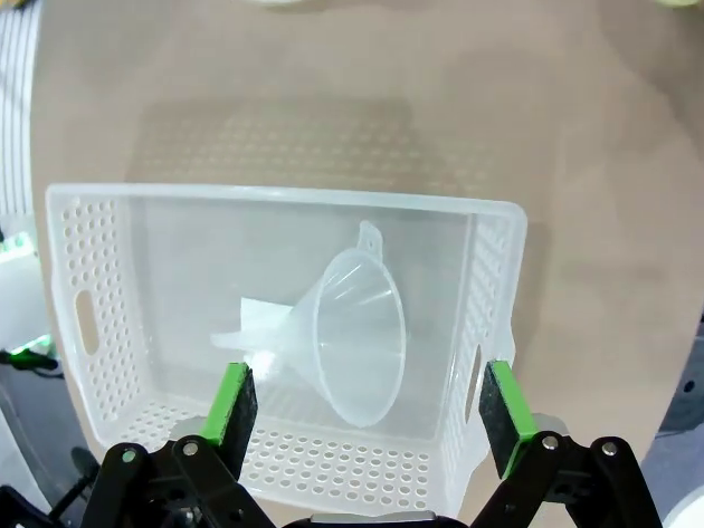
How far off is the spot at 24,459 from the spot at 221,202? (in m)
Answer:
2.824
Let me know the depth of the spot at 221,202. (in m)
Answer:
0.280
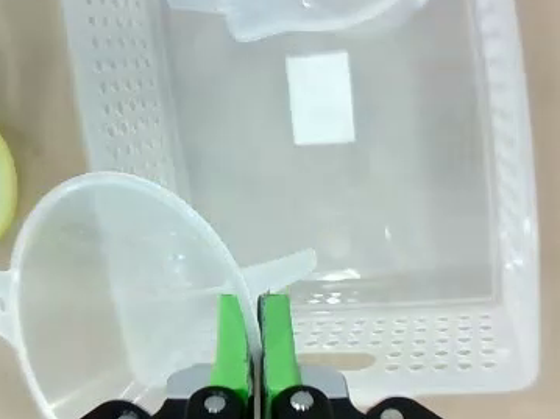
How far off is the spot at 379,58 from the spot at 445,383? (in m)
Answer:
0.177
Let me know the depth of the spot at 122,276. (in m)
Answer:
0.183
